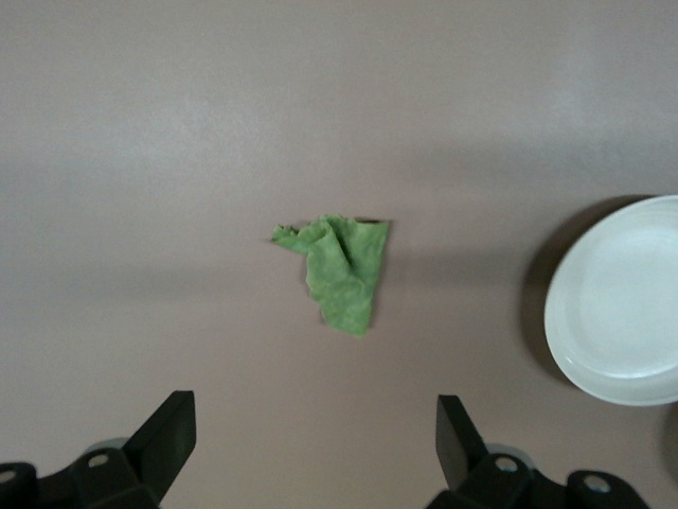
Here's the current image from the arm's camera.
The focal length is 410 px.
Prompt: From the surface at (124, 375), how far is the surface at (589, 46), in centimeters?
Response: I'd say 52.5 centimeters.

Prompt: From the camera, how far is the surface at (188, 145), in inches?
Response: The depth is 14.1 inches.

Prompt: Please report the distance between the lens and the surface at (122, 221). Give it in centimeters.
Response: Roughly 37.7 centimeters from the viewpoint.

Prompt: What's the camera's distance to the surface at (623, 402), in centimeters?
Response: Somewhere near 38.7 centimeters.

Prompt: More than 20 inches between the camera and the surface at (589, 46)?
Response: No.

